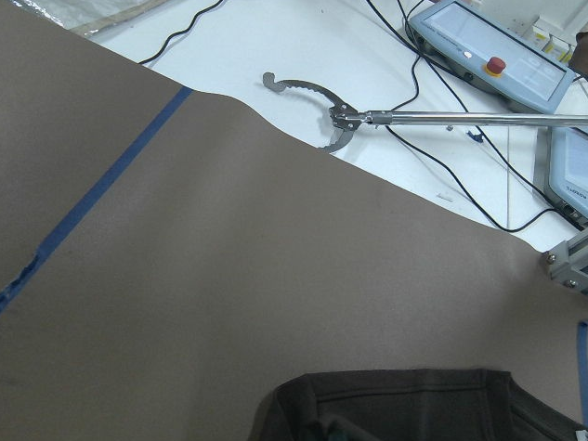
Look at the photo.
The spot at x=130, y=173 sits 33 cm from the camera.
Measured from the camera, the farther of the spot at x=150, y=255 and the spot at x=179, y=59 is the spot at x=179, y=59.
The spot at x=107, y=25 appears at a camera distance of 56 cm.
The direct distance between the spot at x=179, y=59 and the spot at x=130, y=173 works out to 31 cm.
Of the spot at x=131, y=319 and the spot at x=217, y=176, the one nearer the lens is the spot at x=131, y=319.
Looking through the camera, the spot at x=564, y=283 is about 38 cm away.
